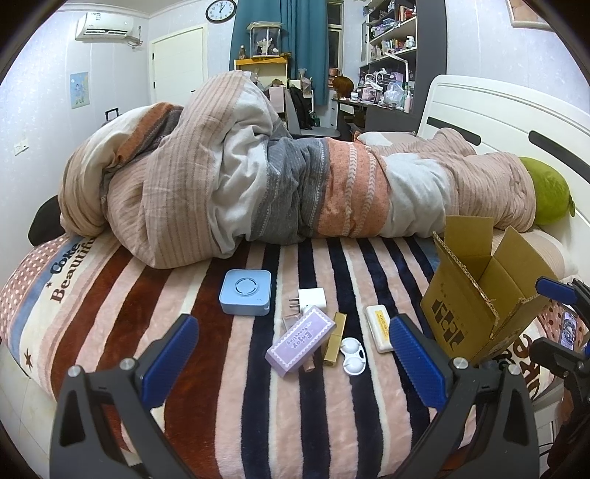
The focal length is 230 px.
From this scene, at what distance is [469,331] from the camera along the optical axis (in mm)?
216

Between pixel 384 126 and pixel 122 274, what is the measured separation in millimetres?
1557

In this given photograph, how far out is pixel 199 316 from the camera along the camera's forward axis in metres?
0.333

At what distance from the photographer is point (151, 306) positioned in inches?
13.25

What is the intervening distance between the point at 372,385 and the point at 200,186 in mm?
373

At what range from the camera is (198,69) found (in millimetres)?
2093

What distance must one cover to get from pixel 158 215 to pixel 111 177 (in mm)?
233

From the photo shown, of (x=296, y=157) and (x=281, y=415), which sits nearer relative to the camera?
(x=281, y=415)

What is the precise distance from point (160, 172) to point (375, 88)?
158.3 centimetres

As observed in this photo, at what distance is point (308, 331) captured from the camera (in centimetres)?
26.6

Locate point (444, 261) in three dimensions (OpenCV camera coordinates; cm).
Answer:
(20.8, 1.7, 26.6)

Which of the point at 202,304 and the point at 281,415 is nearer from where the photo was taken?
the point at 281,415

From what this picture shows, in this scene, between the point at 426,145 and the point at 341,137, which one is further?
the point at 341,137

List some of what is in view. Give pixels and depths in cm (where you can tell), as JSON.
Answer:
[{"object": "gold bar", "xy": [334, 340], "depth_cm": 29.9}, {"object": "blue square box", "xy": [246, 292], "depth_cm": 35.1}, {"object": "purple box", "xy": [300, 342], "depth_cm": 26.1}, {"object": "green plush", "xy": [549, 195]}, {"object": "open cardboard box", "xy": [475, 295], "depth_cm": 18.8}, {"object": "rolled duvet", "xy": [276, 177], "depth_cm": 34.7}]

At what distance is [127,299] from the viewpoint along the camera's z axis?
1.107ft

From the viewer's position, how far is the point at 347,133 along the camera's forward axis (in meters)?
1.997

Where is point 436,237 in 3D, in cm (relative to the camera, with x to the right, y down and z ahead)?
(18.3, -1.6, 25.2)

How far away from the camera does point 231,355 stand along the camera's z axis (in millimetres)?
286
